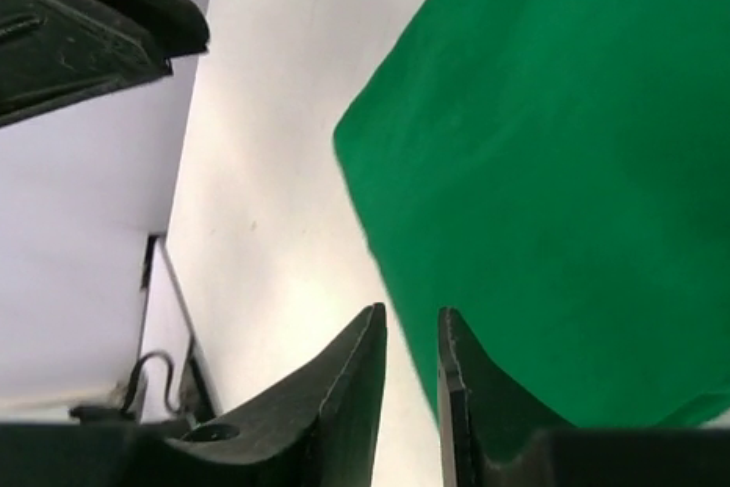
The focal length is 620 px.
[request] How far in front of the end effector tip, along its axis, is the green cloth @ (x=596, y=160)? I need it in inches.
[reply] 3.5 inches.
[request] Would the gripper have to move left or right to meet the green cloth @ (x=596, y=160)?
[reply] Right.
